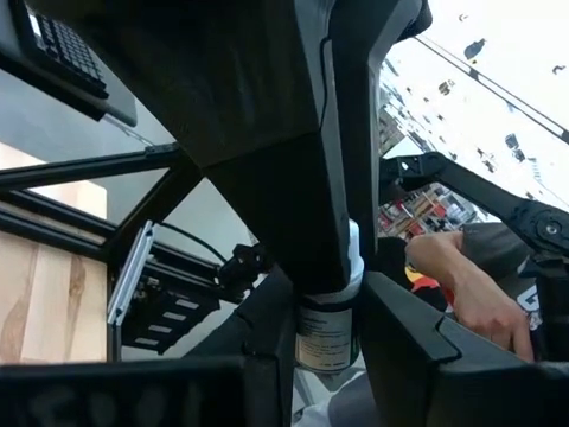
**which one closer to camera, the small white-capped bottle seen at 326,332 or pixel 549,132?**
The small white-capped bottle seen at 326,332

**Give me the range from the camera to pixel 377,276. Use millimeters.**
96mm

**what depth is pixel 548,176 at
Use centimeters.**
350.8cm

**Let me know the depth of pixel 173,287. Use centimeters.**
68.4cm

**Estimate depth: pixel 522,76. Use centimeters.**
356.6cm

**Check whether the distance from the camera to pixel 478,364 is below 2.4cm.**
No

